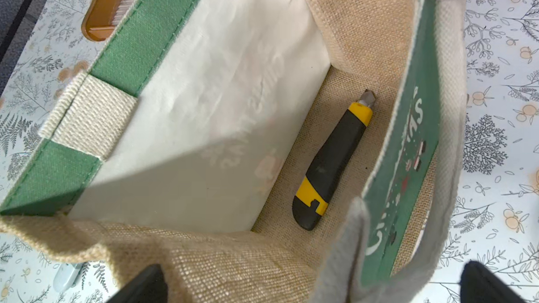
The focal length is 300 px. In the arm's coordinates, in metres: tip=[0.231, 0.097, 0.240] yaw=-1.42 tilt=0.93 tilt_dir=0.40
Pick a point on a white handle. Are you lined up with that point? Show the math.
White handle: at (344, 279)
Going straight down, the gripper lands at: (311, 280)
Gap right in the picture ≈ 0.011 m
Gap up in the picture ≈ 0.001 m
Picture right, in the arm's axes = (cos(yaw), sin(yaw)) = (cos(-1.42), sin(-1.42)) = (0.150, -0.989)
Picture up, in the arm's axes = (-sin(yaw), cos(yaw)) = (0.989, 0.150)
Move = gap right * picture right + gap up * picture up = 0.011 * (0.150, -0.989) + 0.001 * (0.989, 0.150) = (0.003, -0.011) m
Target = tip + move = (0.231, 0.097) + (0.003, -0.011) = (0.234, 0.086) m
Distance to move = sqrt(0.003^2 + (-0.011)^2) = 0.011 m
Lined up (within 0.02 m)? 0.011 < 0.02, so yes
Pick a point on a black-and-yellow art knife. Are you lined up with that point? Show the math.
Black-and-yellow art knife: at (333, 159)
Going straight down, the gripper lands at: (311, 280)
Gap right in the picture ≈ -0.045 m, after correcting for the viewing angle (in raw pixels, the point is right of the landing spot)
Gap up in the picture ≈ 0.101 m
Picture right, in the arm's axes = (cos(yaw), sin(yaw)) = (cos(-1.42), sin(-1.42)) = (0.150, -0.989)
Picture up, in the arm's axes = (-sin(yaw), cos(yaw)) = (0.989, 0.150)
Move = gap right * picture right + gap up * picture up = -0.045 * (0.150, -0.989) + 0.101 * (0.989, 0.150) = (0.093, 0.060) m
Target = tip + move = (0.231, 0.097) + (0.093, 0.060) = (0.324, 0.157) m
Distance to move = sqrt(0.093^2 + 0.060^2) = 0.111 m
Lined up (within 0.02 m)? 0.111 >= 0.02, so no
